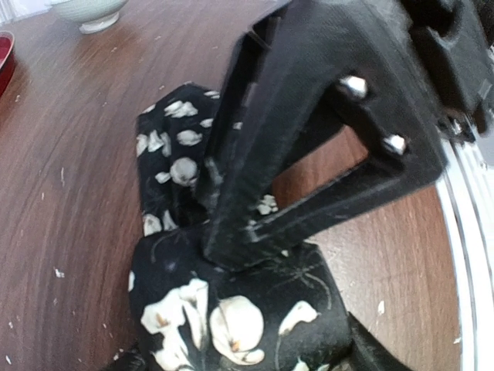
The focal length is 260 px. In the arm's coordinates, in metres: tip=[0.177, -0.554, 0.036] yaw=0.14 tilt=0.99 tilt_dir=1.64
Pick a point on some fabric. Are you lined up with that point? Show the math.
Fabric: pixel (273, 316)
Where the gripper would land if lowered vertically: (256, 325)
Error right in the picture ≈ 0.002 m
Error up in the picture ≈ 0.002 m
Picture right, in the arm's axes = (cos(yaw), sin(yaw)) = (cos(0.14), sin(0.14)) = (0.990, 0.140)
Picture up, in the arm's axes = (-sin(yaw), cos(yaw)) = (-0.140, 0.990)
Move = error right × picture right + error up × picture up = 0.002 × (0.990, 0.140) + 0.002 × (-0.140, 0.990) = (0.002, 0.002) m
Target = tip + move = (0.177, -0.554) + (0.002, 0.002) = (0.179, -0.552) m
Distance to move = √(0.002² + 0.002²) = 0.003 m
Lined up (within 0.02 m)? 0.003 < 0.02, so yes
